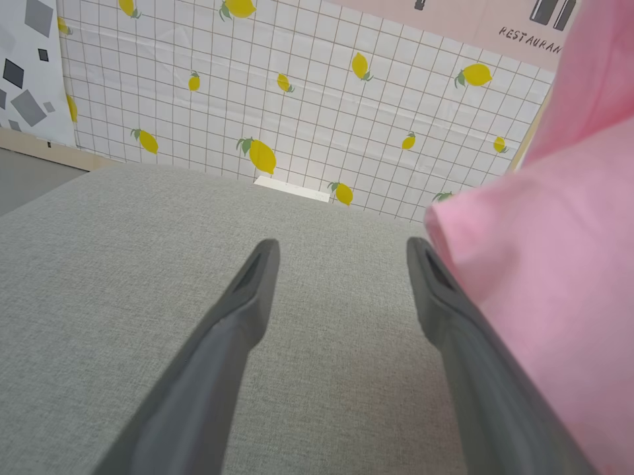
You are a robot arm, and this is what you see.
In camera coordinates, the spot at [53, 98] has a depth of 88 centimeters.
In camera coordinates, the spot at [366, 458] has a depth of 18 centimeters.
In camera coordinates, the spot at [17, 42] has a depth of 81 centimeters.
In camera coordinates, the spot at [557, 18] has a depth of 66 centimeters.
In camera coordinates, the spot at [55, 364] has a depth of 19 centimeters.
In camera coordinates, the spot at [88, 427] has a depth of 17 centimeters.
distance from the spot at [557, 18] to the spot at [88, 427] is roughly 101 centimeters
